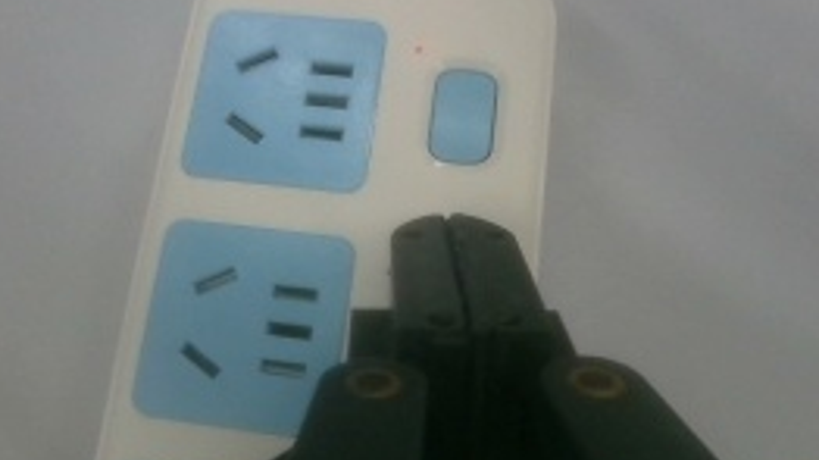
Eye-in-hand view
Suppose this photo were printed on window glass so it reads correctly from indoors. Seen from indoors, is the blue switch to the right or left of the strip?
Right.
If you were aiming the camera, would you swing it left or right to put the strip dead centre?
Left.
